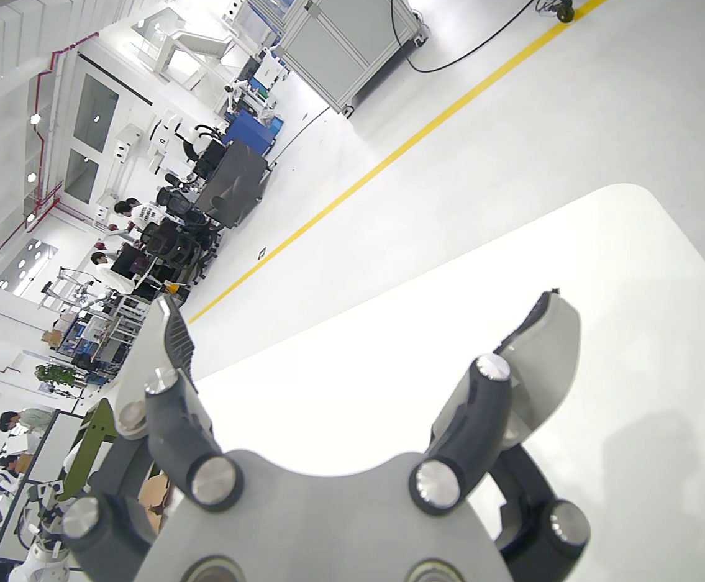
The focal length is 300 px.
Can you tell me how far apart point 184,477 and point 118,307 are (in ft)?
15.231

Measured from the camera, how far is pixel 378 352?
37.9cm

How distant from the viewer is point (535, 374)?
0.080 m

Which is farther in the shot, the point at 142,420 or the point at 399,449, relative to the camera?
the point at 399,449

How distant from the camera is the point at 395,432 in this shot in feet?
1.033

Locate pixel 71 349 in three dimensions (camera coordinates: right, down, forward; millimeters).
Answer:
(-3898, 823, 3790)

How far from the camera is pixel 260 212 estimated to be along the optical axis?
3.248 metres

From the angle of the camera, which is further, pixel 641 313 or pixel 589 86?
pixel 589 86

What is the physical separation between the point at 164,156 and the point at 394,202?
2.424 m

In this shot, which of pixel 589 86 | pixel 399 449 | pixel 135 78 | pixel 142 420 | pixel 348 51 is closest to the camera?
pixel 142 420

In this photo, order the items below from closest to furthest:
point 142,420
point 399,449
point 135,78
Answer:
point 142,420 → point 399,449 → point 135,78

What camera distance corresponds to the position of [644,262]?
0.702 feet

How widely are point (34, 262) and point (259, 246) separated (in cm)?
532.3

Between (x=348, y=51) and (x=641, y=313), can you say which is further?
(x=348, y=51)

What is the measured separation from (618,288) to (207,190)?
3195mm

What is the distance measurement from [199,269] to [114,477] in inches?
144.87

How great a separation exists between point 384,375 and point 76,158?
762.9 cm

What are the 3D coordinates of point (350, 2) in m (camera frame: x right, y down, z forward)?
(-0.016, -2.286, 2.112)

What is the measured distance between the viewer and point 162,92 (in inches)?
179.16

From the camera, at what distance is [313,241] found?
7.037 feet

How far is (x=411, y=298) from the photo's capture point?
376 mm

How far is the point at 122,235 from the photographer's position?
3243 mm

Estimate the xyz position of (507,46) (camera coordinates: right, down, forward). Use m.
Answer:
(0.858, -1.344, 1.498)
